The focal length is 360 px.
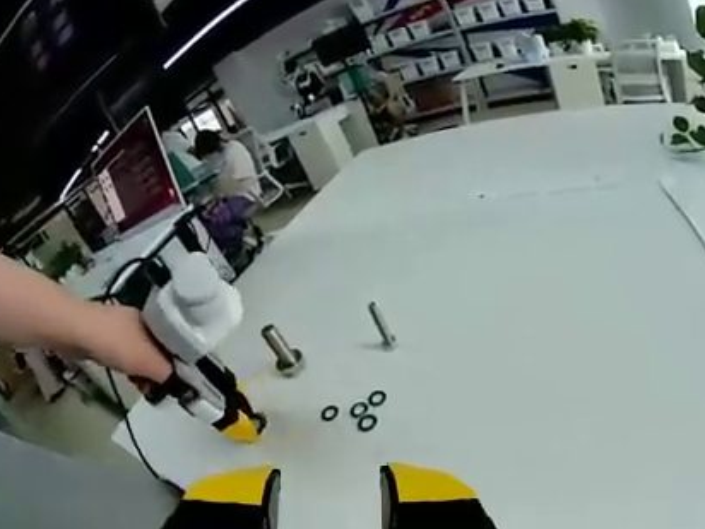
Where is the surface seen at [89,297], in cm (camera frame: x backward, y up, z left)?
(-58.8, -5.2, 53.2)

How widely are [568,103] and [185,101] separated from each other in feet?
17.47

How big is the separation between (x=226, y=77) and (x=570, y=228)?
616.9 centimetres

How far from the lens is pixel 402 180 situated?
84.0 cm

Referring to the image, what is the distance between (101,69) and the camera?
338.8 centimetres

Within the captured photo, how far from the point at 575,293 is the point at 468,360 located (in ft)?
0.48

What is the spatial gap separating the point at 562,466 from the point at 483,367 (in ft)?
0.42

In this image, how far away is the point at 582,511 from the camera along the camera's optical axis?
0.539 ft

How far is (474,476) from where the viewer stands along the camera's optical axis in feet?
0.74

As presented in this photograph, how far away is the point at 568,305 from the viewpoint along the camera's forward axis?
0.33m

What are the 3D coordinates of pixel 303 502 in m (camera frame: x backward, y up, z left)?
(-0.257, -0.203, 0.038)

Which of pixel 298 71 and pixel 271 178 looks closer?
pixel 271 178

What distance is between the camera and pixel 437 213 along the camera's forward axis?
2.053 ft

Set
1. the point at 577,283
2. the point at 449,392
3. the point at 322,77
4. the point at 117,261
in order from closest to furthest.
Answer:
the point at 449,392
the point at 577,283
the point at 117,261
the point at 322,77

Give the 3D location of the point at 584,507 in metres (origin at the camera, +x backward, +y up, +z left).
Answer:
(-0.166, -0.157, -0.168)

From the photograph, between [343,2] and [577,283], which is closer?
[577,283]

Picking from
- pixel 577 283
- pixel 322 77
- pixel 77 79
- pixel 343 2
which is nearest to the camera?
pixel 577 283

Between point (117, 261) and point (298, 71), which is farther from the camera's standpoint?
point (298, 71)

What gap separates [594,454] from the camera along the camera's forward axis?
0.20 metres

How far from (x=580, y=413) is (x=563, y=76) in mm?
3281

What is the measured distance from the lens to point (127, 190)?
0.76 m

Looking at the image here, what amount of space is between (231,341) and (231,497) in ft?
1.60

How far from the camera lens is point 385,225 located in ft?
2.18
